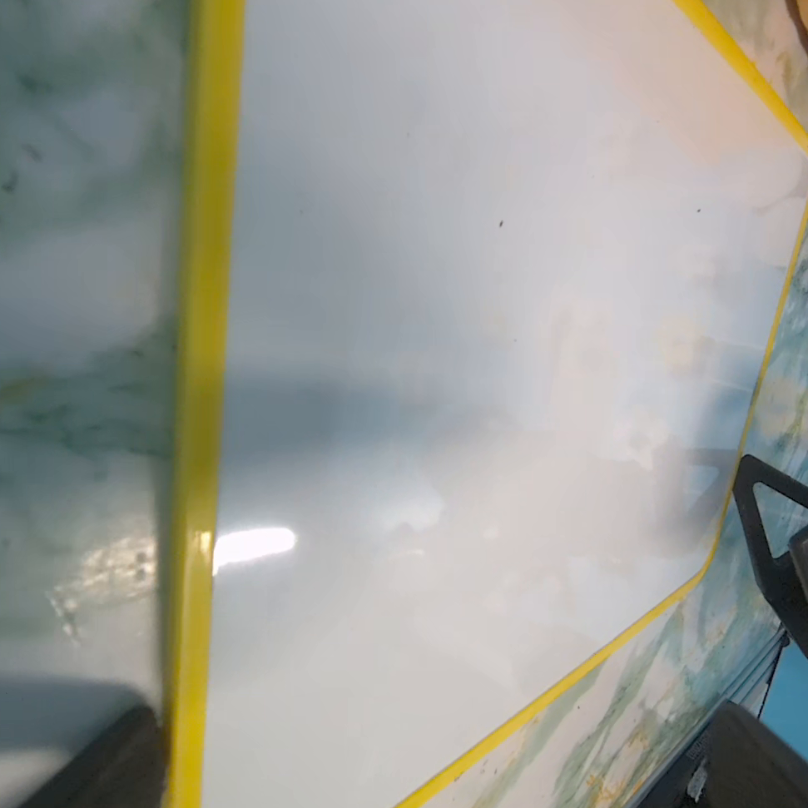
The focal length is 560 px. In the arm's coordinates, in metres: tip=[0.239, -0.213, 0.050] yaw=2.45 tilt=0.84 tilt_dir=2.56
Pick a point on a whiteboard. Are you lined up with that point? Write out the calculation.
Whiteboard: at (486, 275)
Going straight down, the gripper lands at: (299, 635)
Error right in the picture ~ 0.056 m
Error up in the picture ~ 0.063 m
Picture right, in the arm's axes = (cos(yaw), sin(yaw)) = (cos(2.45), sin(2.45)) = (-0.770, 0.638)
Picture up, in the arm's axes = (-sin(yaw), cos(yaw)) = (-0.638, -0.770)
Move = error right * picture right + error up * picture up = 0.056 * (-0.770, 0.638) + 0.063 * (-0.638, -0.770) = (-0.083, -0.013) m
Goal = tip + move = (0.239, -0.213) + (-0.083, -0.013) = (0.156, -0.226) m
Length of the move = sqrt((-0.083)**2 + (-0.013)**2) = 0.084 m
Lined up (within 0.02 m)? 0.084 >= 0.02, so no
